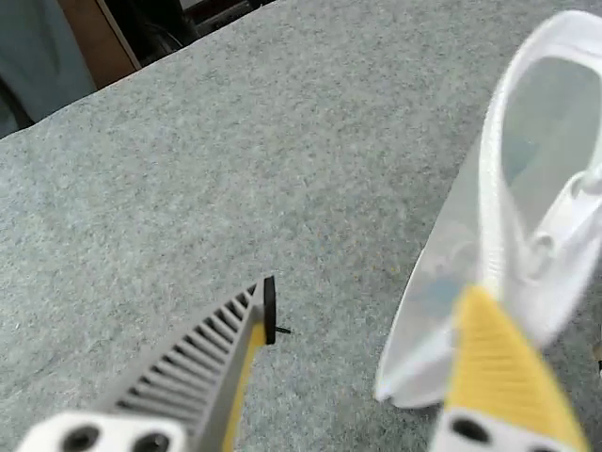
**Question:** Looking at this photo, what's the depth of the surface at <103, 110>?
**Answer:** 0.484 meters.

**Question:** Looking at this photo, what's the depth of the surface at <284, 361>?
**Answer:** 0.313 meters.

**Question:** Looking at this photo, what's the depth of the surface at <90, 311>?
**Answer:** 0.357 meters.

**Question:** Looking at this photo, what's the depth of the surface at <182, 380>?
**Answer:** 0.088 meters.

